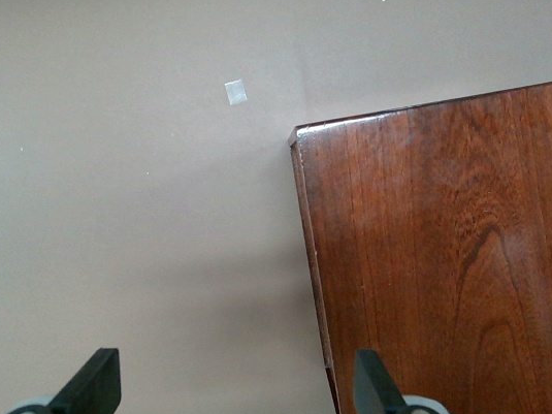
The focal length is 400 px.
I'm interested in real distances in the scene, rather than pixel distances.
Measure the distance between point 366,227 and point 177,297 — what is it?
33.3cm

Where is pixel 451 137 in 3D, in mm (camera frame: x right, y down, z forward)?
(151, -59, 350)

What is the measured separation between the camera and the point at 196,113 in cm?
54.9

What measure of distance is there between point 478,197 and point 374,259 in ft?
0.345

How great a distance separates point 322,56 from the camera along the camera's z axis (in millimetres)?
543

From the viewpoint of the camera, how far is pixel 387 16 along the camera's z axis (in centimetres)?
53.9

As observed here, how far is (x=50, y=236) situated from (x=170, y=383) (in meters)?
0.281

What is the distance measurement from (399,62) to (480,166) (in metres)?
0.250

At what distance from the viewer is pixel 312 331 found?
1.915ft

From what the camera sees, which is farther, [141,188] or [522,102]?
[141,188]

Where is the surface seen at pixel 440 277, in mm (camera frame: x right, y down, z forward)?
(147, 63, 363)

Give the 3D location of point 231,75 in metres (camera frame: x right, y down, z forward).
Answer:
(-0.061, -0.178, 0.544)

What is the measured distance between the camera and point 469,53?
546 millimetres

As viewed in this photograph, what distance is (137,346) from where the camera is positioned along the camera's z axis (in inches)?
22.95

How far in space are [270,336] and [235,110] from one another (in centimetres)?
32.6

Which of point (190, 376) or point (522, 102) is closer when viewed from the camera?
point (522, 102)

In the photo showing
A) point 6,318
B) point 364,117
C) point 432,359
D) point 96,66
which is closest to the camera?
point 364,117

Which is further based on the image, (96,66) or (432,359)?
(96,66)

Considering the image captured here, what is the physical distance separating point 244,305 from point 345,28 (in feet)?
1.336

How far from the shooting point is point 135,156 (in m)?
0.554

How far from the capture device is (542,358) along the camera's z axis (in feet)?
1.225

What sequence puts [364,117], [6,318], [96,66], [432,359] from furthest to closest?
1. [6,318]
2. [96,66]
3. [432,359]
4. [364,117]

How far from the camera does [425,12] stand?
21.22 inches
